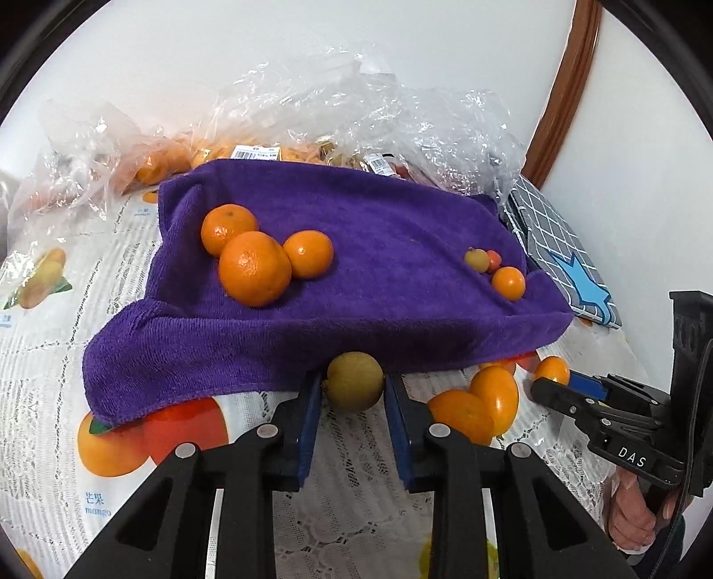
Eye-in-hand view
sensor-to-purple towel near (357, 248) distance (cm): 22.1
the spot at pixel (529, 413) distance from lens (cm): 15.6
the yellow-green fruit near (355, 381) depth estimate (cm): 11.0
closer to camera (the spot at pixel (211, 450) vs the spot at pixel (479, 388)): spot at pixel (211, 450)
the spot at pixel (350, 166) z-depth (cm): 30.0
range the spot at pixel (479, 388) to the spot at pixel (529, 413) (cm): 6.6
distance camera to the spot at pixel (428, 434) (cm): 7.5
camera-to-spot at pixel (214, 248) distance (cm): 15.9
